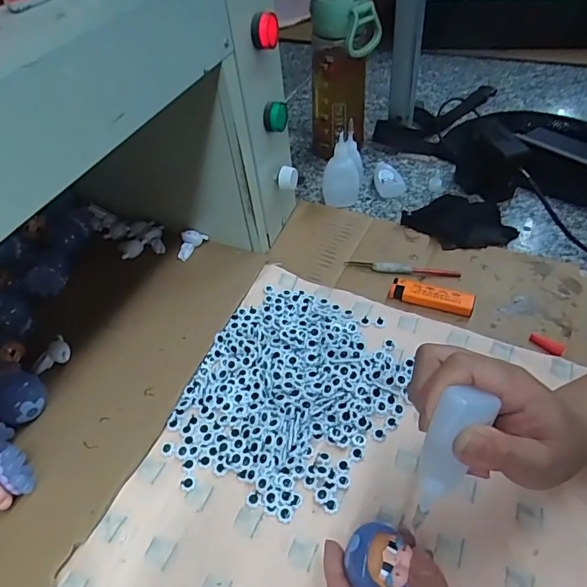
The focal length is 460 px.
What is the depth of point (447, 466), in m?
0.230
